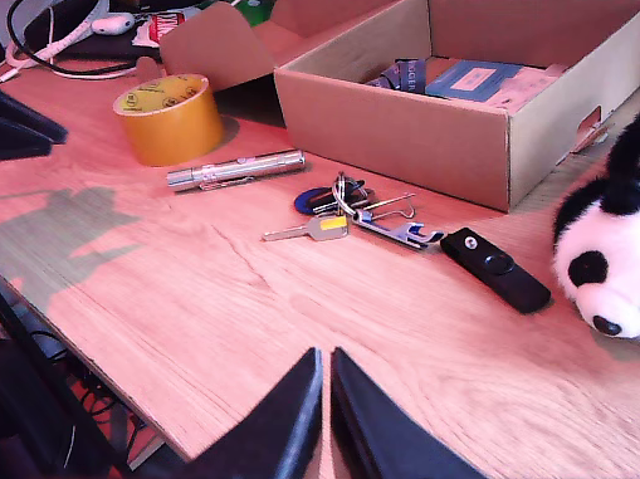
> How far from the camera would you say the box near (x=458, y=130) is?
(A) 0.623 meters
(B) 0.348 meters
B
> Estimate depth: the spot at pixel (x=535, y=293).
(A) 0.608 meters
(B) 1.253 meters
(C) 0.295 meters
C
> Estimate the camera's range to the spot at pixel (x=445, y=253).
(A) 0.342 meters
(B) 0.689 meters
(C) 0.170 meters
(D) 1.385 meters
A
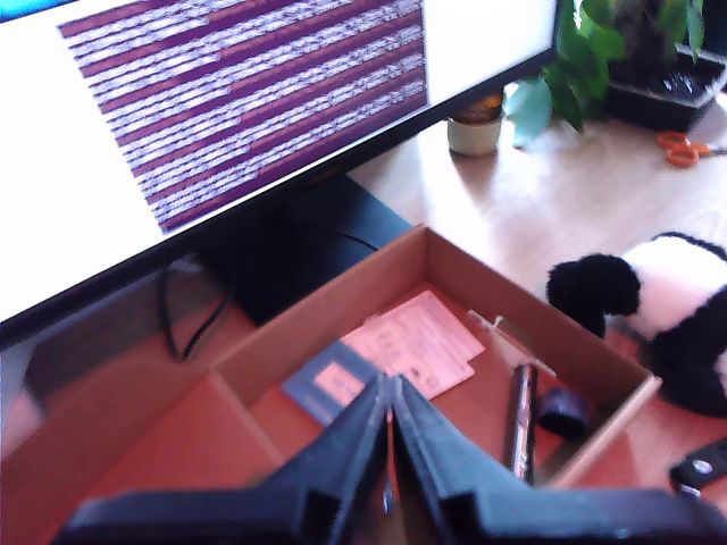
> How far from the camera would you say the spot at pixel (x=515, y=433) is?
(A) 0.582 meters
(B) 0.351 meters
B
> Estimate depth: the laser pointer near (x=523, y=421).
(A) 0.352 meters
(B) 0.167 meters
A
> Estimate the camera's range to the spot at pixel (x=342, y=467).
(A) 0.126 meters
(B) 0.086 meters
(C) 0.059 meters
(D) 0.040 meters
B
